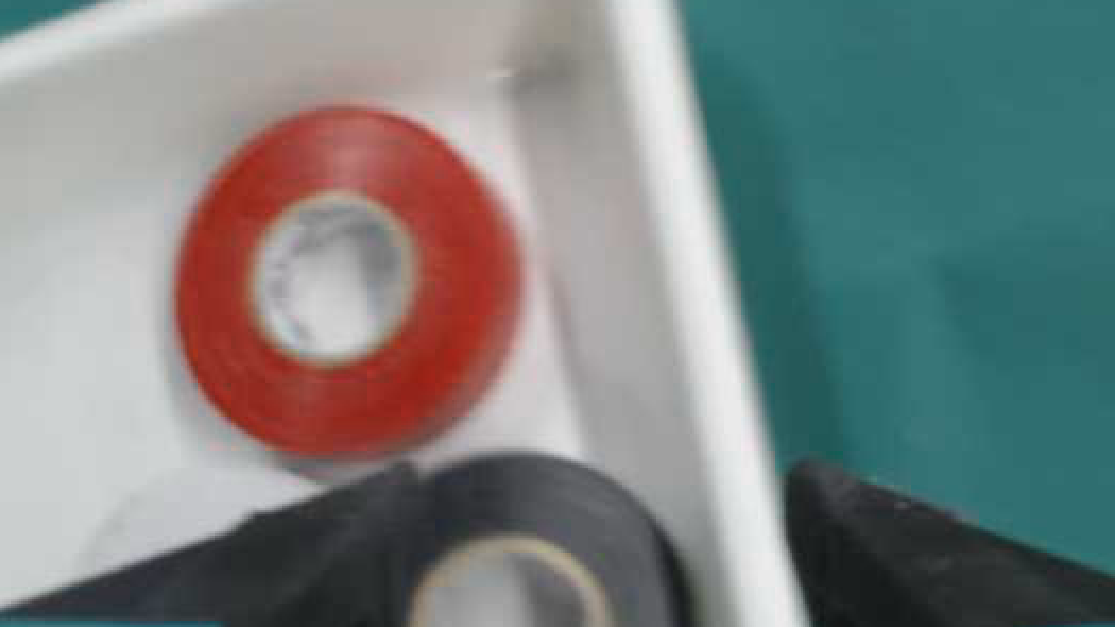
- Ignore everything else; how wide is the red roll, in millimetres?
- 71 mm
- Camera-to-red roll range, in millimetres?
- 277 mm
